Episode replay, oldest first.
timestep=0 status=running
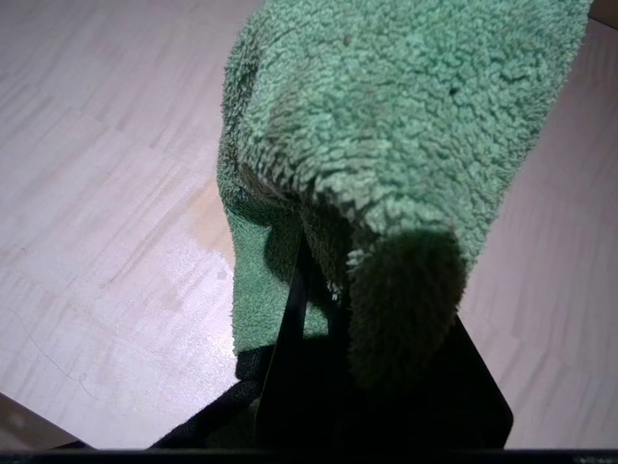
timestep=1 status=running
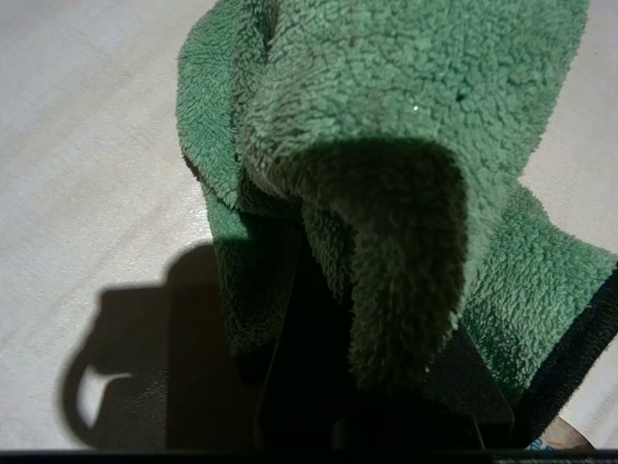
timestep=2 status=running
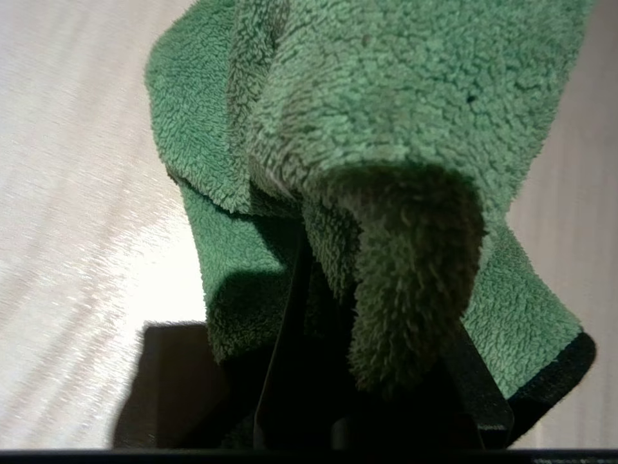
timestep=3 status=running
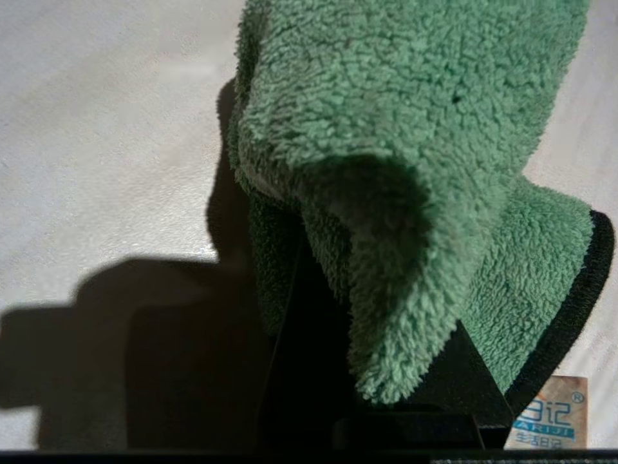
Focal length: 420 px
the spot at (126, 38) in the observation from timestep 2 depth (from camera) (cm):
14.4
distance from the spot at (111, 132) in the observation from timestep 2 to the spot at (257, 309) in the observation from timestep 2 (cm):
7.5
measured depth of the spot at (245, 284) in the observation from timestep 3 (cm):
12.4
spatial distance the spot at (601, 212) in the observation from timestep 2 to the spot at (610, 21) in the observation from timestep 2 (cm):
10.2
